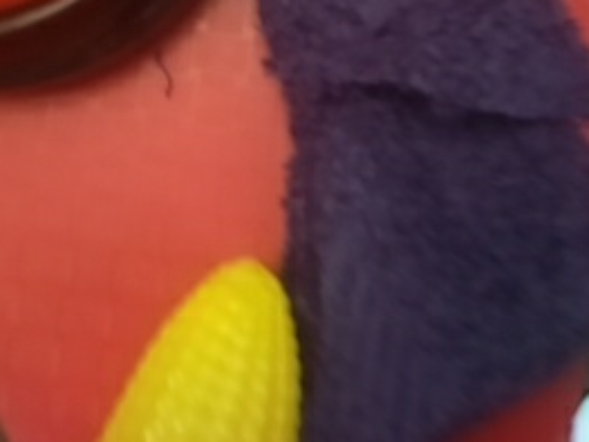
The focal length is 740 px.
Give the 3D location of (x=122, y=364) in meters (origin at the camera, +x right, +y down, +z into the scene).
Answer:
(-0.030, 0.025, 0.130)

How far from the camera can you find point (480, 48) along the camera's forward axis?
105 mm

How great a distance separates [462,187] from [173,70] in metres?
0.053

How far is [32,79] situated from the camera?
0.381ft

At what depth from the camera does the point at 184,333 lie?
0.116m

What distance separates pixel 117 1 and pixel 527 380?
3.46 inches

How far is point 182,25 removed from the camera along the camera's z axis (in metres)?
0.127

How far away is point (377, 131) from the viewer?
113mm

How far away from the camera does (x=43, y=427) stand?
0.427ft

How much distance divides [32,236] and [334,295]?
0.053 m

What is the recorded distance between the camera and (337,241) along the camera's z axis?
117 millimetres

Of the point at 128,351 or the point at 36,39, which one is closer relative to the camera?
the point at 36,39

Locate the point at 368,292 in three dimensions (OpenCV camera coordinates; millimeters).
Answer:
(12, 11, 117)

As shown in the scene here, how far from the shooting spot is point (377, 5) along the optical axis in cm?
11.5

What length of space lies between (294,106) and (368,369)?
0.144ft

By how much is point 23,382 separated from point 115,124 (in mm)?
47

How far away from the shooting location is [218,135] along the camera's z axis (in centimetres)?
12.8

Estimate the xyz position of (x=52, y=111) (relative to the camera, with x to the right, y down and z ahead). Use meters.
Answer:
(-0.042, -0.019, 0.127)

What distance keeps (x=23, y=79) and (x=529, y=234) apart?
0.276ft
